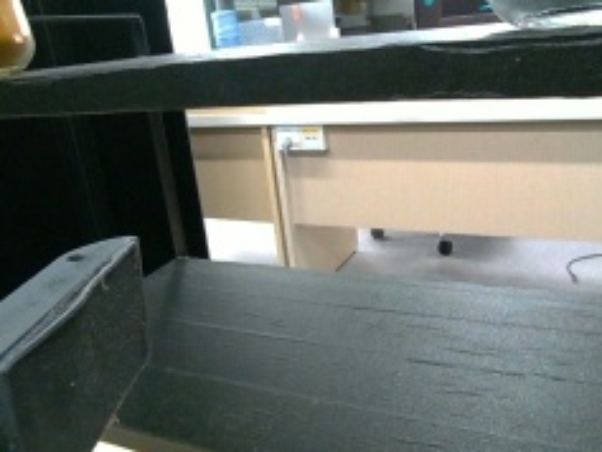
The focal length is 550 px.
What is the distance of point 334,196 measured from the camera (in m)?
1.696

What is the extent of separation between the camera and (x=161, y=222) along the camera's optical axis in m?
1.489

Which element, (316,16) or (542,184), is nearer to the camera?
(542,184)

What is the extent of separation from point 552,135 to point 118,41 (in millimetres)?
1105

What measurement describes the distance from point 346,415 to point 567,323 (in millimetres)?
133

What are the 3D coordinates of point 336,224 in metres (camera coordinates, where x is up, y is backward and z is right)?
(0.004, -1.727, 0.114)

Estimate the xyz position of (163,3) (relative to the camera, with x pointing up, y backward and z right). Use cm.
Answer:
(52.0, -130.5, -31.8)

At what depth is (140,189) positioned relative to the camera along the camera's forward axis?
1.476 meters

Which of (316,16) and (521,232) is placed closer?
(521,232)

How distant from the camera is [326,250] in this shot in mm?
1884

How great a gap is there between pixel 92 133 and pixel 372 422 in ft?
4.598

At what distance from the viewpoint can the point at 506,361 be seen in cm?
26.2

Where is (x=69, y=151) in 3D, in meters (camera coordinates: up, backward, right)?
(0.191, -1.439, -0.585)

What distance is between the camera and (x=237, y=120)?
172.6cm

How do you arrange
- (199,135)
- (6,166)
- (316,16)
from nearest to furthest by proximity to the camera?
(6,166), (199,135), (316,16)

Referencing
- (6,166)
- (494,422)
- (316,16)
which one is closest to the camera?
(494,422)

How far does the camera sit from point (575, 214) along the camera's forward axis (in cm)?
140.4

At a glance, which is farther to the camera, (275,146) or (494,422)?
(275,146)

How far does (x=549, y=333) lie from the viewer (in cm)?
28.0

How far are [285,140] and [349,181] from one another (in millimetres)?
230

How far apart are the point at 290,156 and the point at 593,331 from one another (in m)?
1.467

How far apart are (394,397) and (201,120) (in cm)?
162.4

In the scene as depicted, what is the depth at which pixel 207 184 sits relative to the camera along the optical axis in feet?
6.181
